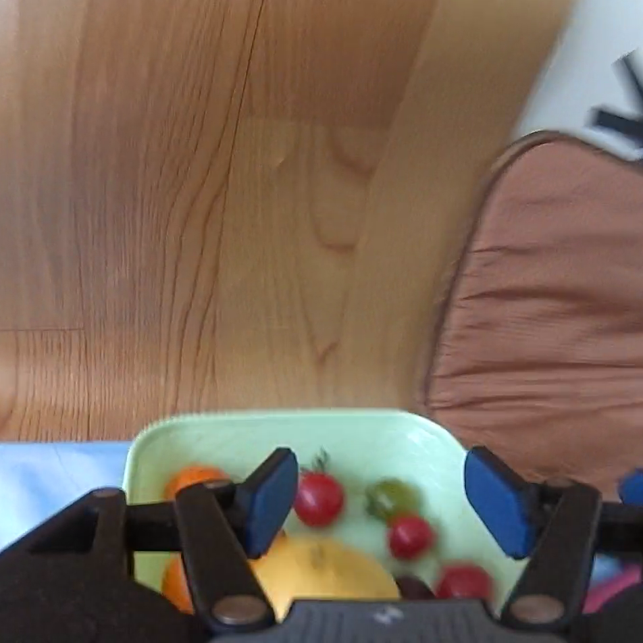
Q1. The green stalk seen at 321,462 stays where it is. Does the wooden panel seen at 173,148 need to move up or down in the image to get there?
A1. down

Q2. To put the wooden panel seen at 173,148 at the large yellow fruit seen at 336,567, which way in the frame must it move? Answer with up or down.
A2. down

Q3. In terms of width, is the smaller red tomato seen at 411,537 smaller than 1 centimetre?
A3. no

Q4. In the camera's frame, what displacement brings the green stalk seen at 321,462 to where the pale green bowl seen at 430,439 is? Give left/right, up/down and forward/back.
A4. 5.9 centimetres right; 1.2 centimetres up; 0.6 centimetres forward

